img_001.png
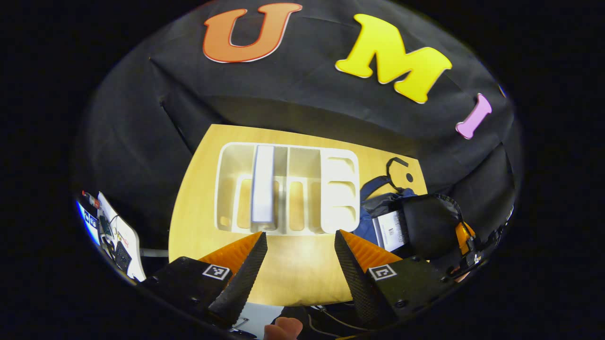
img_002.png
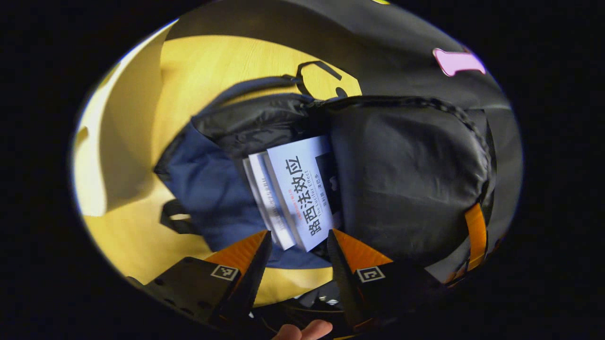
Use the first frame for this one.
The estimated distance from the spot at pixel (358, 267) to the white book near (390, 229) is 447 mm.
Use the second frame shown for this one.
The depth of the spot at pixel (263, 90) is 214 mm.
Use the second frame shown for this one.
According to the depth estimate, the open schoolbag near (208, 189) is 159 mm from the camera.
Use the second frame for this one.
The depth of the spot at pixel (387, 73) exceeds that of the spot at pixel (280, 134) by 114 mm.
